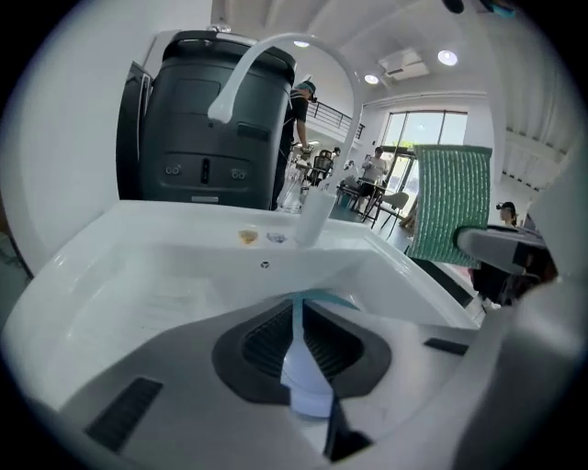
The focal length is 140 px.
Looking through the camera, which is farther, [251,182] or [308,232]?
[251,182]

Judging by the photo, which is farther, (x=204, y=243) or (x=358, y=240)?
(x=358, y=240)

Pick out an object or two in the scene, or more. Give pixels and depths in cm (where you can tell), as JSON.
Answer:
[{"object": "scrubber", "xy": [449, 201]}, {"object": "dark bin", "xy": [203, 128], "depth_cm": 33.3}]

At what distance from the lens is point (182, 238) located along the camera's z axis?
0.194 metres

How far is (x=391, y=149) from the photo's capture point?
3900 millimetres

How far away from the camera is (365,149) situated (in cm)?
472.1

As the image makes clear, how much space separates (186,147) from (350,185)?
10.691 feet

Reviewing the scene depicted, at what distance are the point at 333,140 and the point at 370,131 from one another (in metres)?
1.571

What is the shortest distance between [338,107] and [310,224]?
616.9 centimetres

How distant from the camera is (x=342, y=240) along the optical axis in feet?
1.116

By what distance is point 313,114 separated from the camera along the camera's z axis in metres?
4.031

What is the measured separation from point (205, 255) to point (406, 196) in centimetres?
249.1

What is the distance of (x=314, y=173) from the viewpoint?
3.003 m

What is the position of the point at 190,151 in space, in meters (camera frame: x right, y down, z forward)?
(-0.351, -0.272, 0.353)

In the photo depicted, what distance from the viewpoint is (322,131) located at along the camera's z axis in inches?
174.51

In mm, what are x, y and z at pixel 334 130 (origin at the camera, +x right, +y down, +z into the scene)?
(1453, -3954, 4510)

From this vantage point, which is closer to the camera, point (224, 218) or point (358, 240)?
point (224, 218)

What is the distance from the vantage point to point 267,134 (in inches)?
17.61
